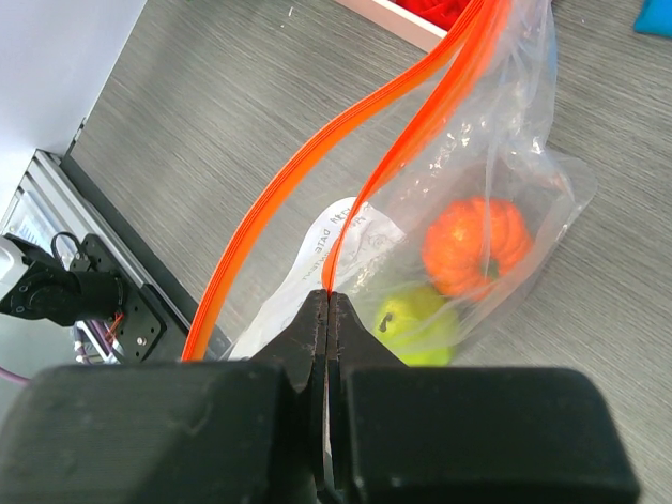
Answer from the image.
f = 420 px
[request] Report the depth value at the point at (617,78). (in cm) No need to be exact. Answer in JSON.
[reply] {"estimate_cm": 32}
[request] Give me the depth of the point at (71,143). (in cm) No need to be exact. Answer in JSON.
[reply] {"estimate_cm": 67}
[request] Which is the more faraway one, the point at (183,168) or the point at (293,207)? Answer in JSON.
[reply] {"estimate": "point at (183,168)"}
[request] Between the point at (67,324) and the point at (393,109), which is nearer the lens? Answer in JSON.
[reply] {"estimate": "point at (393,109)"}
